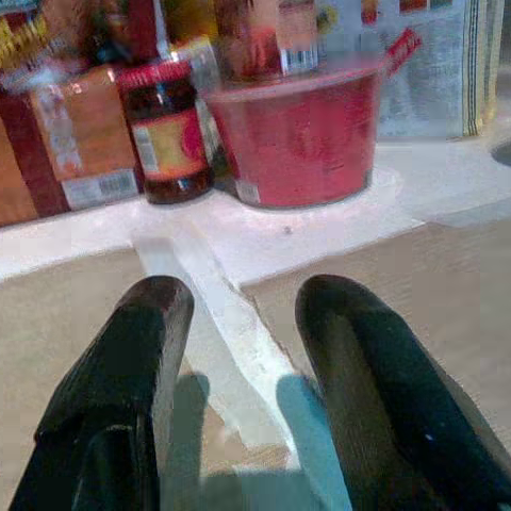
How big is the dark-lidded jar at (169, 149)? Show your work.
Physical size ~ 10.5 cm
Edge pixels: (151, 64), (181, 200)
Size in pixels = sqrt((181 - 151)**2 + (200 - 64)**2) = 139 px
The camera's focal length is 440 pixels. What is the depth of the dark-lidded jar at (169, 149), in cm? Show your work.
Distance = focal length * physical size / size in pixels = 440 * 10.5 / 139 = 33.2 cm
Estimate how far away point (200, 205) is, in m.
0.345
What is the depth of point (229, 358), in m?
0.174
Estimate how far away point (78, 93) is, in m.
0.350
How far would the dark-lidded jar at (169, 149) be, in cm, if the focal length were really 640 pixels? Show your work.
Distance = focal length * physical size / size in pixels = 640 * 10.5 / 139 = 48.3 cm
